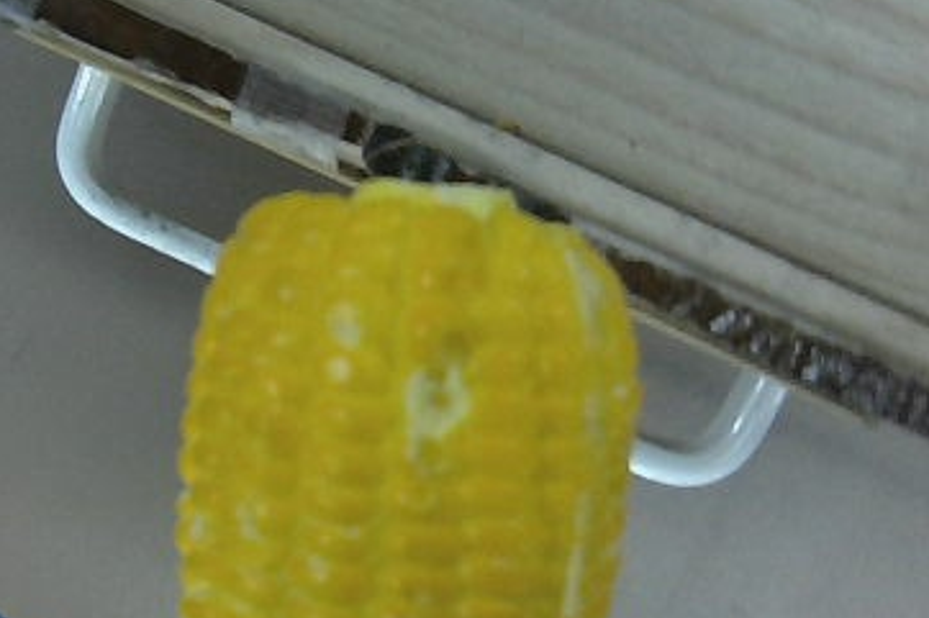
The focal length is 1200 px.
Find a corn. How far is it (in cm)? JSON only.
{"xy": [411, 409], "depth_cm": 11.4}
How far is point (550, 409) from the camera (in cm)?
11.6
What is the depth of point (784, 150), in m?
0.272
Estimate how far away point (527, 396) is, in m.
0.115
